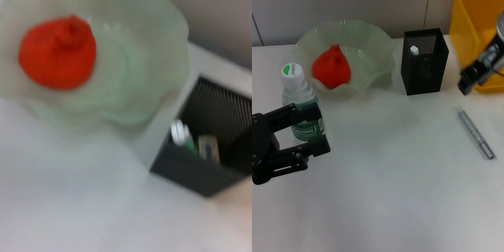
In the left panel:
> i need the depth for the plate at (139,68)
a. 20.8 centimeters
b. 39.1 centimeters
b
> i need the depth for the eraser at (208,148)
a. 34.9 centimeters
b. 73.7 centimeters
a
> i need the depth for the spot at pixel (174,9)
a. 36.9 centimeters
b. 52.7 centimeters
a
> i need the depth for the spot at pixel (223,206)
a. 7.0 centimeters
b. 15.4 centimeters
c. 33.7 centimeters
c
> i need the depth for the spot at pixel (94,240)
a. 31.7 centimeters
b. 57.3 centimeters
a
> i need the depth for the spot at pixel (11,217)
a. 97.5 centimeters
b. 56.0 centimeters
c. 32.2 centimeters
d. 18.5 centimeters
c
